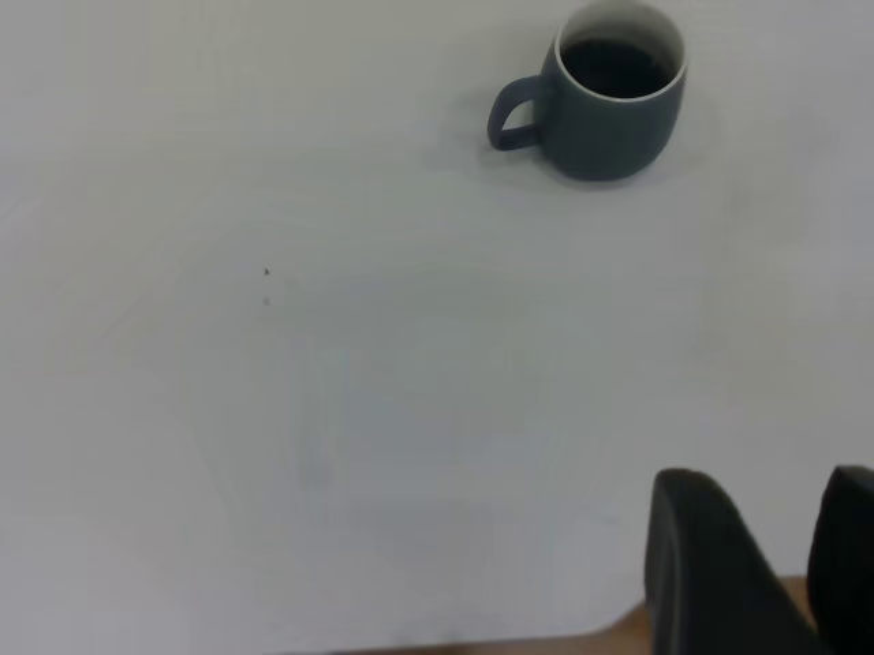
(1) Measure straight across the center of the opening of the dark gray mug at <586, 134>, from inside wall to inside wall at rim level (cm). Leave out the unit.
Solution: 7.5
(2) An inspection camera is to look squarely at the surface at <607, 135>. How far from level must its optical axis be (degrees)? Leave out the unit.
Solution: 6
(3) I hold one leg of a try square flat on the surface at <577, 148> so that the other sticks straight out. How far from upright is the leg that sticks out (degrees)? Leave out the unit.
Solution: 86
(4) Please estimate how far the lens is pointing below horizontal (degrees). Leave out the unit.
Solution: 68
